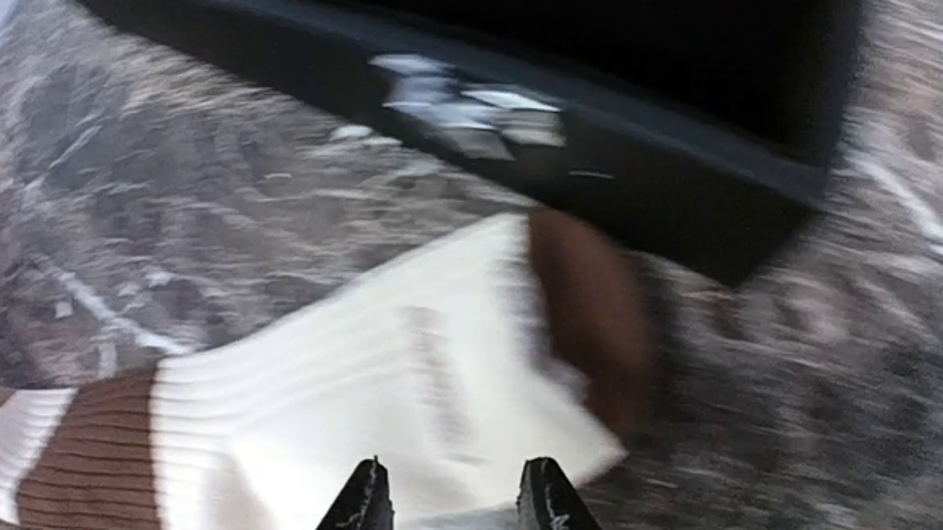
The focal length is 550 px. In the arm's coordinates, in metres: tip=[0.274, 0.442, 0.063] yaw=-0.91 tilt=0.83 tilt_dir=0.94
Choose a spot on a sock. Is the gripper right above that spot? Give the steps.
Sock: at (220, 453)
Where the gripper would land: (507, 459)
Gap right in the image ≈ -0.098 m
Gap up in the image ≈ -0.006 m
Image right, in the arm's axes = (cos(yaw), sin(yaw)) = (cos(-0.91), sin(-0.91)) = (0.614, -0.790)
Image up, in the arm's axes = (-sin(yaw), cos(yaw)) = (0.790, 0.614)
Move = gap right × image right + gap up × image up = -0.098 × (0.614, -0.790) + (-0.006) × (0.790, 0.614) = (-0.065, 0.074) m
Goal = tip + move = (0.274, 0.442) + (-0.065, 0.074) = (0.209, 0.516) m
Length of the move = √((-0.065)² + 0.074²) = 0.098 m
Lined up (within 0.02 m)? 0.098 ≥ 0.02, so no
